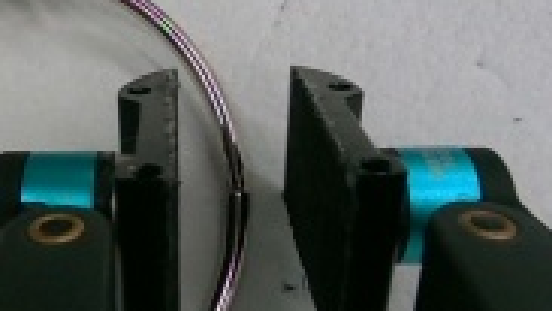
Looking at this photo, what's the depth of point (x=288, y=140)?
About 4.2 inches from the camera.
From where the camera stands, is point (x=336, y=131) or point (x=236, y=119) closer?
Point (x=336, y=131) is in front.
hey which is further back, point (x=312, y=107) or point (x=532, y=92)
That's point (x=532, y=92).
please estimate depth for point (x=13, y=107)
I'd say 4.4 inches.
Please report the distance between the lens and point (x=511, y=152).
Its depth is about 4.6 inches.
